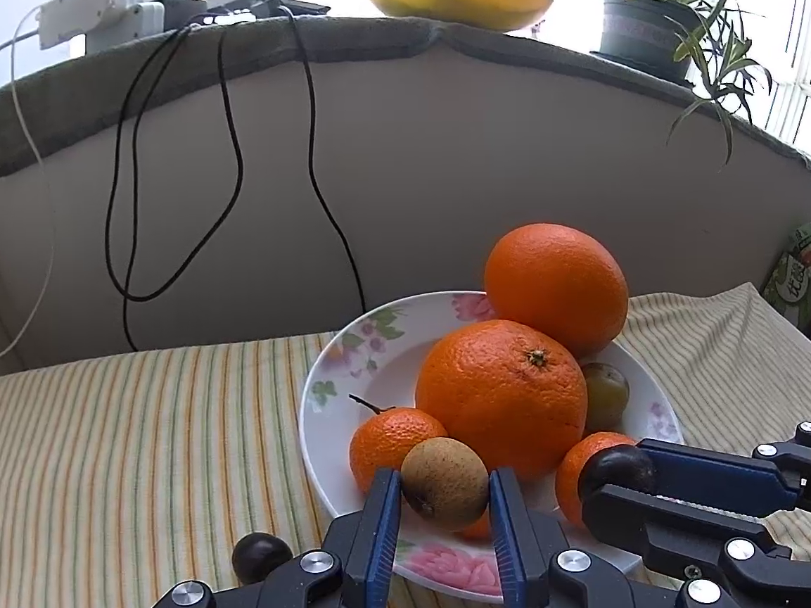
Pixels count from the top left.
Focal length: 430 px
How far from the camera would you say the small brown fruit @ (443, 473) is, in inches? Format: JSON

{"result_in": 5}

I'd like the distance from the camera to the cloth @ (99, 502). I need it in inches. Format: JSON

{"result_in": 6}

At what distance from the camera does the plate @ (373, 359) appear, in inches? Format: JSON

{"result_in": 8}

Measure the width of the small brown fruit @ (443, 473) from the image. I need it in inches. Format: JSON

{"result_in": 1}

